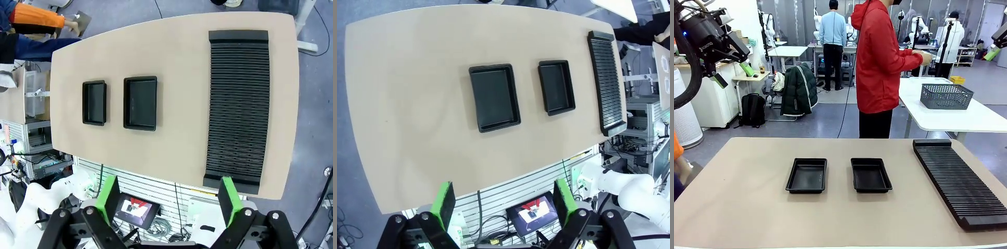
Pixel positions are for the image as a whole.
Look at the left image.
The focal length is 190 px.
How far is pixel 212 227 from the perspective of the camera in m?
0.619

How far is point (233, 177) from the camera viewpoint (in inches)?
21.40

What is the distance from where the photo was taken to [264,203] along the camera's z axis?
53.15 inches

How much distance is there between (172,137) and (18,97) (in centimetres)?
181.1

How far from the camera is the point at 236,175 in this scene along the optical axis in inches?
21.19

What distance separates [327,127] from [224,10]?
125.3cm

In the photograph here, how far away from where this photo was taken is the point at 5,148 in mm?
1415

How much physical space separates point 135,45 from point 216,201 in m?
0.719

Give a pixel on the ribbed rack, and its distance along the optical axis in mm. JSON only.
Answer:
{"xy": [239, 104], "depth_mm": 511}

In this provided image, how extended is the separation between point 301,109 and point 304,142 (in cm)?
26.0

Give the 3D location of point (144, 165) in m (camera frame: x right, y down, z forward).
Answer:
(-0.085, 0.139, 0.711)

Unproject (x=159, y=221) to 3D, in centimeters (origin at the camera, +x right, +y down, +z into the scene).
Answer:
(-3.3, 47.1, 87.6)

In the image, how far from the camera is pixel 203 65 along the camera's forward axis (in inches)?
22.04

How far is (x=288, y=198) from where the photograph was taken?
1255mm

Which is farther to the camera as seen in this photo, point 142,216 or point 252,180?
point 142,216

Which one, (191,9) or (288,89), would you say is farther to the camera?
(191,9)

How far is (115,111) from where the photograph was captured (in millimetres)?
737

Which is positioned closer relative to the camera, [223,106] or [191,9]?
[223,106]
